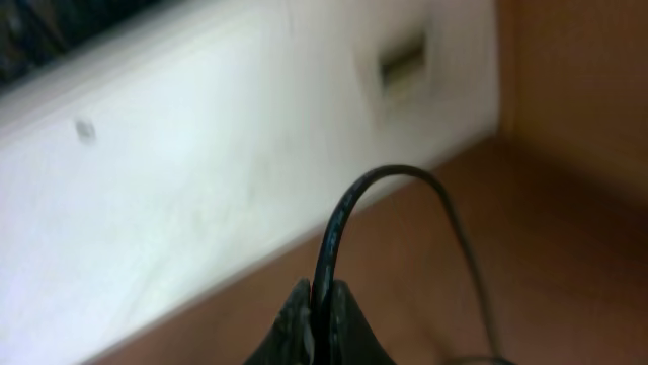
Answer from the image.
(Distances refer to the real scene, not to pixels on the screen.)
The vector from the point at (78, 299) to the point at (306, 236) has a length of 36.6 cm.
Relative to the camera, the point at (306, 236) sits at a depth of 59.4 cm.
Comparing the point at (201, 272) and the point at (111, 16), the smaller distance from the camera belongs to the point at (111, 16).
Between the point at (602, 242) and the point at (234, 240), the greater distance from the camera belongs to the point at (234, 240).
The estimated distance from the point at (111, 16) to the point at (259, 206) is 31.1 cm.
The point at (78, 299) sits 49.6 cm from the camera.
